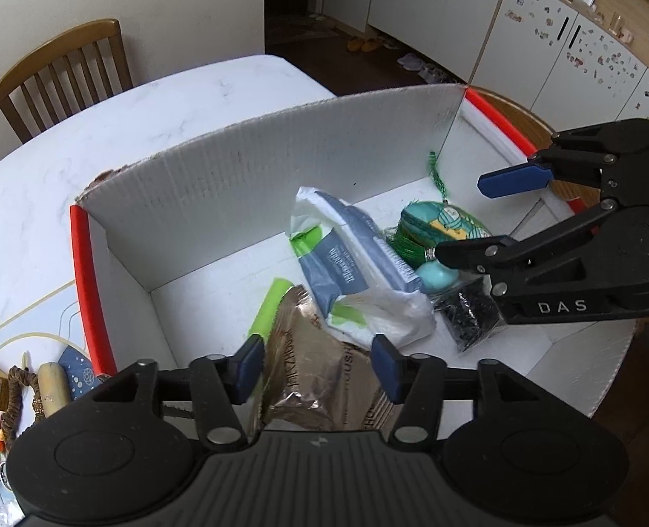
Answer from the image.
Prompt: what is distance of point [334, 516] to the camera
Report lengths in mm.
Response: 39 millimeters.

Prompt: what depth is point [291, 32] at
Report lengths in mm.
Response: 2038 millimeters.

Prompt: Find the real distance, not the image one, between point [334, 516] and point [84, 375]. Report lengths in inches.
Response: 9.2 inches.

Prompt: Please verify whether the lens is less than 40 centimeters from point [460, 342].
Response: Yes.

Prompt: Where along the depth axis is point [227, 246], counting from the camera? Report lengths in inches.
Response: 8.9 inches.

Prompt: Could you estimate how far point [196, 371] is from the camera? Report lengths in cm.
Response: 8.9 centimeters.

